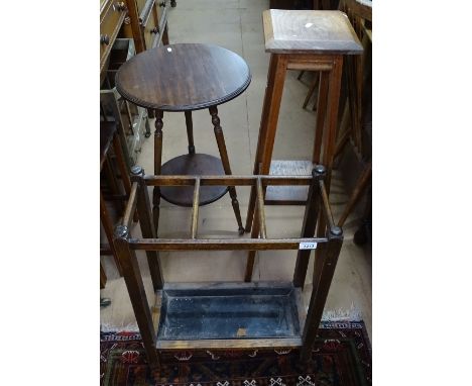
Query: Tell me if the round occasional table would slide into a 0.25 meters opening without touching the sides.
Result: no
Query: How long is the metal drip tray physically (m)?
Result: Probably 0.52 meters.
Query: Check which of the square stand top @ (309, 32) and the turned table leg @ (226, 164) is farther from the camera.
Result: Looks like the turned table leg.
